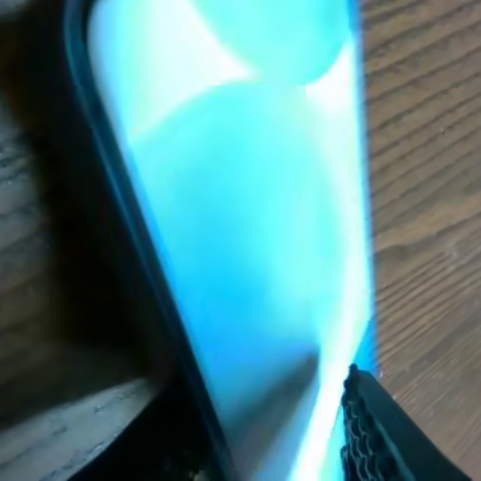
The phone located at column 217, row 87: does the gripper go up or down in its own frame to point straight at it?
up
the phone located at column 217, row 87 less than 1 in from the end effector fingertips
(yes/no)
no
